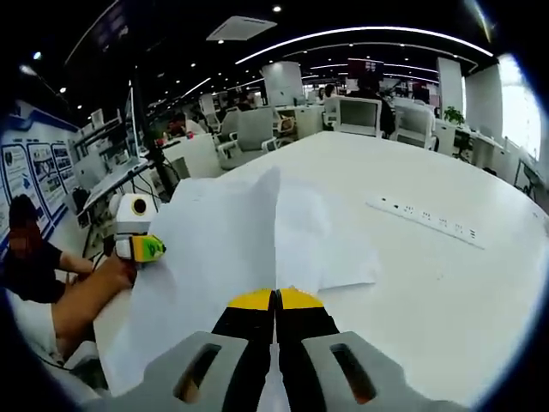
1. In this picture, how far from the camera is the point at (425, 217)? (in cm)
26.6
2. how far the point at (320, 117) from the point at (196, 151)
(in cm)
263.2
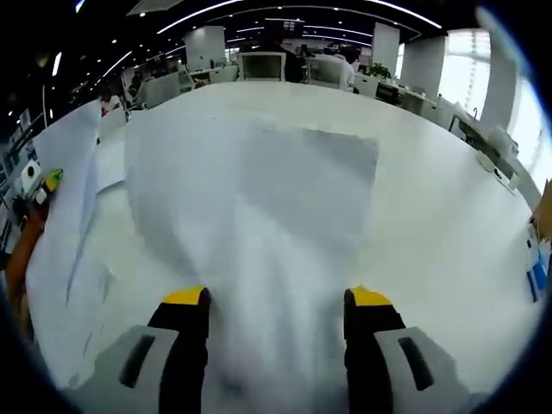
3. In this picture, how far from the camera is the point at (393, 282)? (in cm)
12.0
4. how far the point at (416, 184) from the point at (324, 80)
(in cm)
216.3
